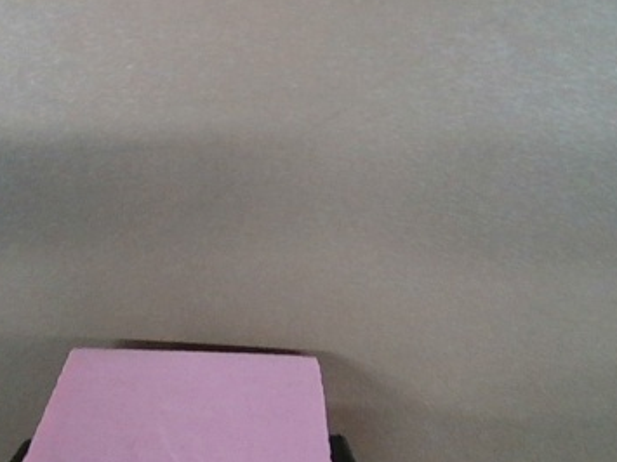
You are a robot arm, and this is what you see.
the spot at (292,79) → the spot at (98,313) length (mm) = 80
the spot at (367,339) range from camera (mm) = 175
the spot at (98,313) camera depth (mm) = 175
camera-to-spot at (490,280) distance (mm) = 174
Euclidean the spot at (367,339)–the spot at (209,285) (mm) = 43
